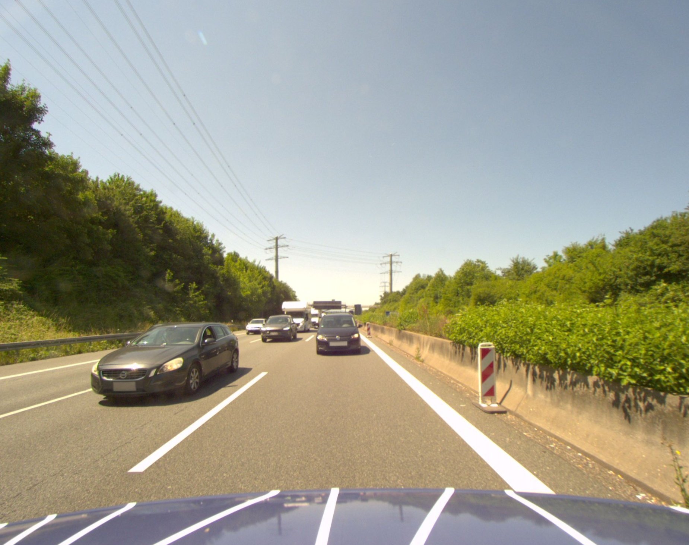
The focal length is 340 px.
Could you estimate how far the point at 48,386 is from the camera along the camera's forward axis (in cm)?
837

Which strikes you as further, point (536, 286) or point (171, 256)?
point (536, 286)

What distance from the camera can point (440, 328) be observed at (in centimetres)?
999

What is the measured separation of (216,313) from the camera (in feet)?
142

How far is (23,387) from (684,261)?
4046 centimetres

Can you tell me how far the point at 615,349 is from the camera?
344cm

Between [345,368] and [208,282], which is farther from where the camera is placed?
[208,282]

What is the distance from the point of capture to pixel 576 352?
4.08m

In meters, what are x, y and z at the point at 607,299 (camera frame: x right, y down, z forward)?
(26.39, 2.95, 34.84)

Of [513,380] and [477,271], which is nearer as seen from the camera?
[513,380]

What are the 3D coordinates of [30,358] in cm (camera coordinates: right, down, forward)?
(-1272, 348, 1300)

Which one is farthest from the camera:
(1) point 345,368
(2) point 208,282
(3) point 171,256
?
(2) point 208,282

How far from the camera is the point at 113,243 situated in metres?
32.0

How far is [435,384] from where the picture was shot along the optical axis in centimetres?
771

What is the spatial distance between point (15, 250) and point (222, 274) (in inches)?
973

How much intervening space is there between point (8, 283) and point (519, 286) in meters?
57.5

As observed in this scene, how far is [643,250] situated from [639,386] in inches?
1455

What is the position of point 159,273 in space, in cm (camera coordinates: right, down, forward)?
(-2236, 30, 4052)

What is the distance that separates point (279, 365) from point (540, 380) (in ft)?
28.1

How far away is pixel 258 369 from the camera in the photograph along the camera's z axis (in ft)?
33.7

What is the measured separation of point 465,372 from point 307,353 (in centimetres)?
885

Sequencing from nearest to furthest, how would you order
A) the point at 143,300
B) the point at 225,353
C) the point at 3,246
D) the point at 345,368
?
the point at 225,353
the point at 345,368
the point at 3,246
the point at 143,300

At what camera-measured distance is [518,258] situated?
64800 millimetres
